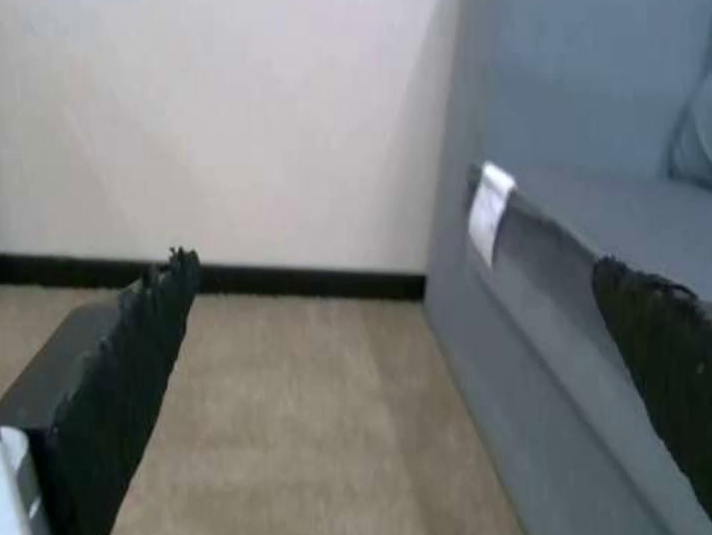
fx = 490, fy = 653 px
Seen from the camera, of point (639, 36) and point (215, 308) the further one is point (215, 308).
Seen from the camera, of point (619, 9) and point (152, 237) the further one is point (152, 237).
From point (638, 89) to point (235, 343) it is 0.758 metres.
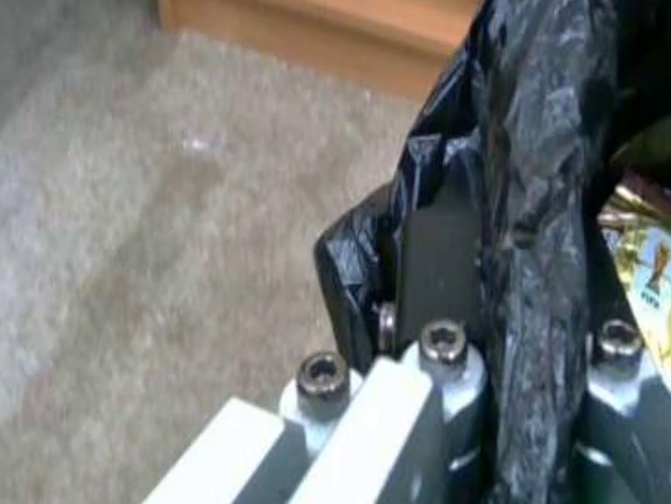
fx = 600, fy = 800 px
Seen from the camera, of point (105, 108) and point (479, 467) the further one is point (105, 108).
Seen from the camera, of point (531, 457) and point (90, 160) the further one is point (90, 160).
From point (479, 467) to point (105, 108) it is 0.573 metres.
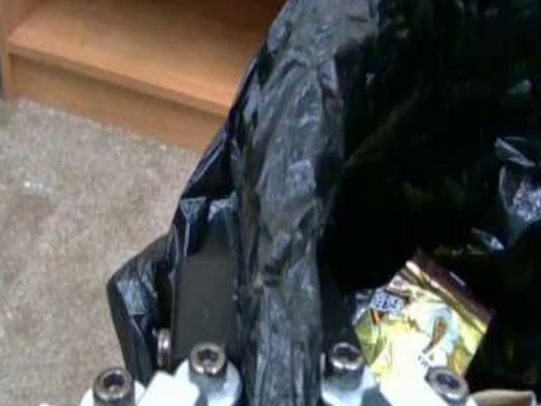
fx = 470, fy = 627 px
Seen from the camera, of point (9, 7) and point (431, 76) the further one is point (9, 7).
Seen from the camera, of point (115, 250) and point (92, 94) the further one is point (92, 94).
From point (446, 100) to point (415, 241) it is 0.075 metres.
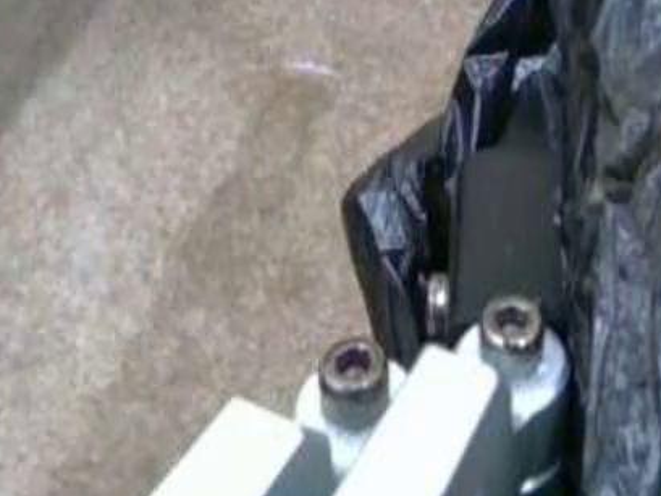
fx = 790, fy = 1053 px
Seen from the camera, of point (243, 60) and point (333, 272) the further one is point (243, 60).
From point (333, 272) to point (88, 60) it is 0.239 metres.
